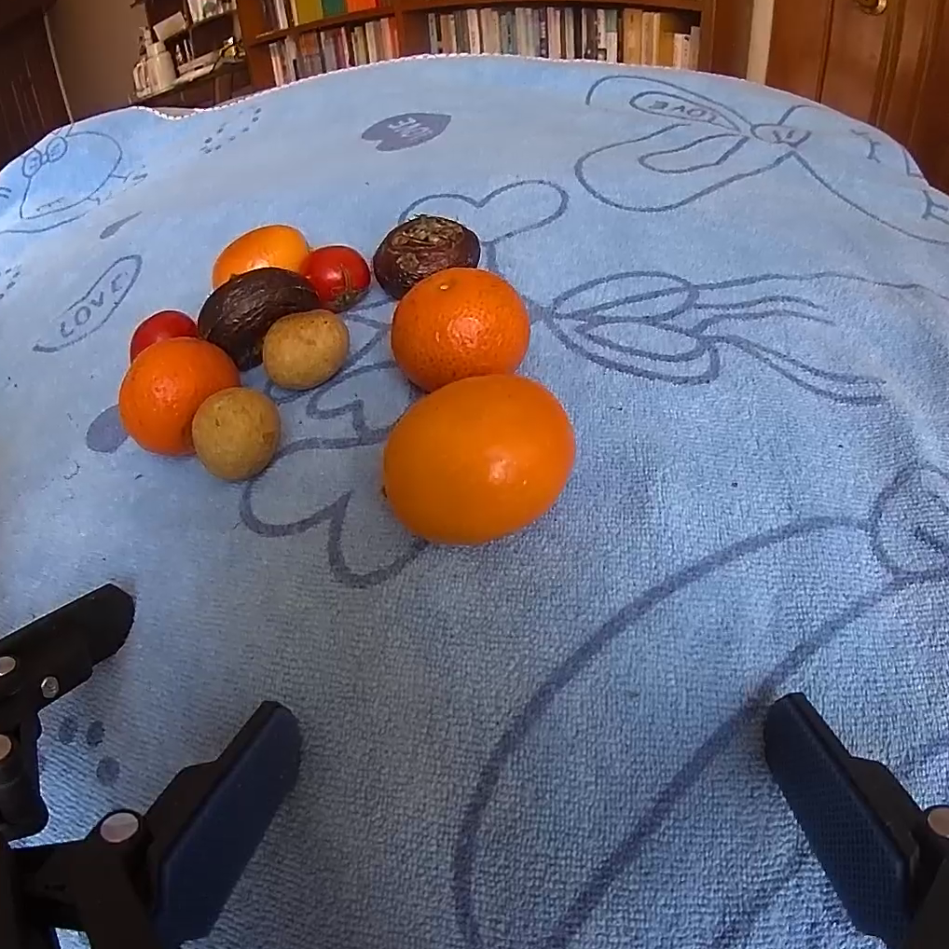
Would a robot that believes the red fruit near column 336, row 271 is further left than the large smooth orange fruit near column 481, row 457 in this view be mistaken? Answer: no
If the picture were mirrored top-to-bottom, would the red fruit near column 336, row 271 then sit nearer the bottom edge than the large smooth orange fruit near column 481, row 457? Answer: yes
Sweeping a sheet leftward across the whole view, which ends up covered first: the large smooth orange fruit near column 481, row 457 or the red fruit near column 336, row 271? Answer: the large smooth orange fruit
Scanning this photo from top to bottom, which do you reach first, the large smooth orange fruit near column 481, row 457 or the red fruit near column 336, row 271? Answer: the red fruit
